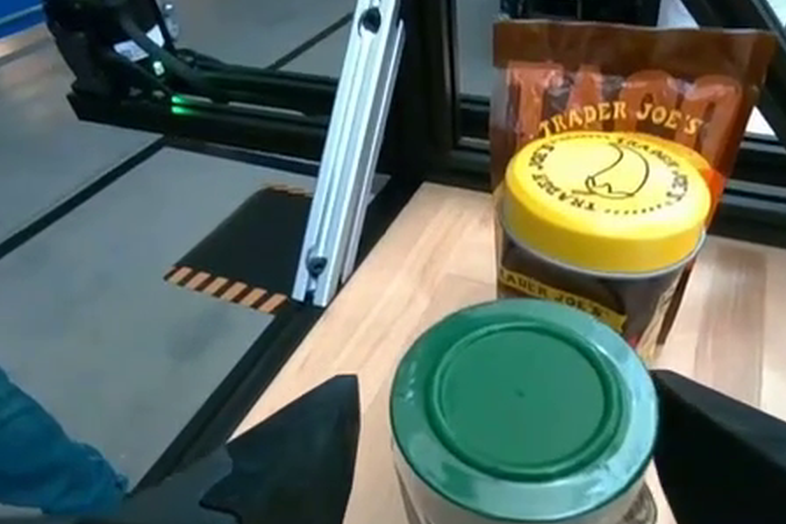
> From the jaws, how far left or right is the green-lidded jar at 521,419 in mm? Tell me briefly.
2mm right, roughly.
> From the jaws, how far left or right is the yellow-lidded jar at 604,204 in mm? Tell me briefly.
24mm right, roughly.
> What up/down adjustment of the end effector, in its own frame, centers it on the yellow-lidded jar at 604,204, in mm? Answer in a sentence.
You'd move 32mm up.
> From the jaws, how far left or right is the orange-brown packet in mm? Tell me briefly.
46mm right, roughly.
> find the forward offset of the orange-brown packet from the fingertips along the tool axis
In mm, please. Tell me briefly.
88mm along the approach axis.
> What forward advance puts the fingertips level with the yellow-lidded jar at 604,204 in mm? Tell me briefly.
Something like 29mm.
